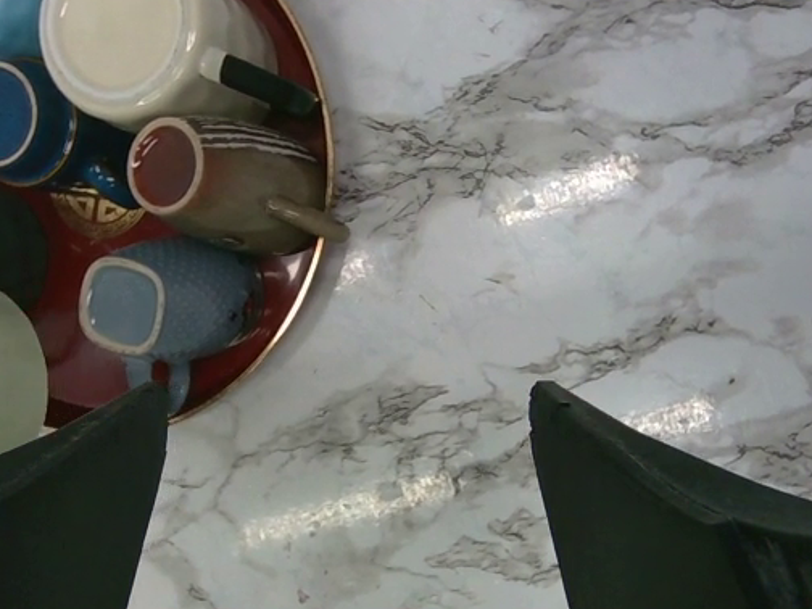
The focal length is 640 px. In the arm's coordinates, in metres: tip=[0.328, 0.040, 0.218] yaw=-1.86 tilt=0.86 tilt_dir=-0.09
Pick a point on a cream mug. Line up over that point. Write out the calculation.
Cream mug: at (147, 41)
Spot straight below the gripper: (444, 337)
Gap right in the picture ≈ -0.116 m
Gap up in the picture ≈ 0.135 m
Picture right, in the arm's axes = (cos(yaw), sin(yaw)) = (cos(-1.86), sin(-1.86)) = (-0.285, -0.958)
Picture up, in the arm's axes = (-sin(yaw), cos(yaw)) = (0.958, -0.285)
Move = gap right × picture right + gap up × picture up = -0.116 × (-0.285, -0.958) + 0.135 × (0.958, -0.285) = (0.162, 0.073) m
Target = tip + move = (0.328, 0.040) + (0.162, 0.073) = (0.490, 0.113) m
Length of the move = √(0.162² + 0.073²) = 0.178 m
Lined up to begin with (within 0.02 m)? 0.178 ≥ 0.02, so no
